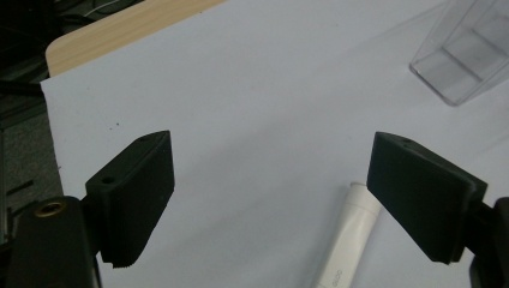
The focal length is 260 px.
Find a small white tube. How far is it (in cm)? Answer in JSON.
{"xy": [361, 207], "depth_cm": 19.0}
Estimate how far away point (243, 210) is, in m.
0.212
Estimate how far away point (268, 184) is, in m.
0.220
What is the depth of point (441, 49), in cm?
25.7
